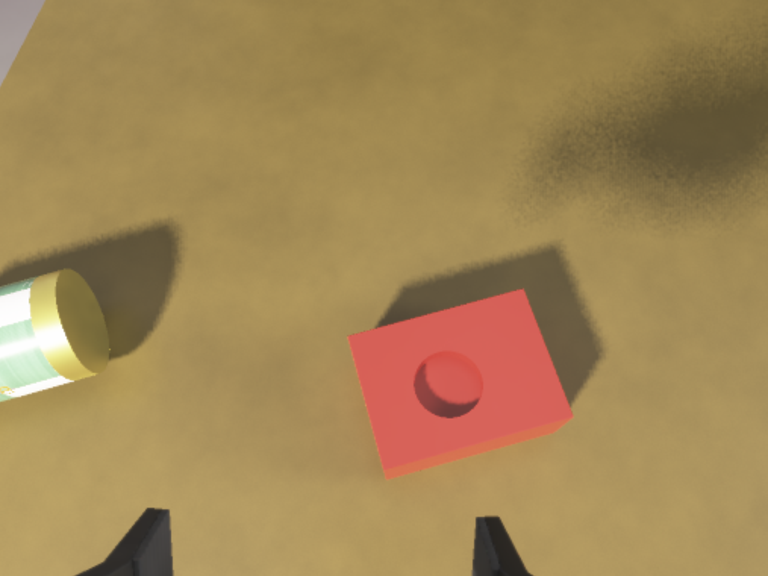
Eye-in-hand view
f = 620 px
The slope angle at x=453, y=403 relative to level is 0°.
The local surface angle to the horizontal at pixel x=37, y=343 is 36°.
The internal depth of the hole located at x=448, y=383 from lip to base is 1.0 cm.
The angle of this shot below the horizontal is 67°.
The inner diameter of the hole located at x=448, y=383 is 3.8 cm.
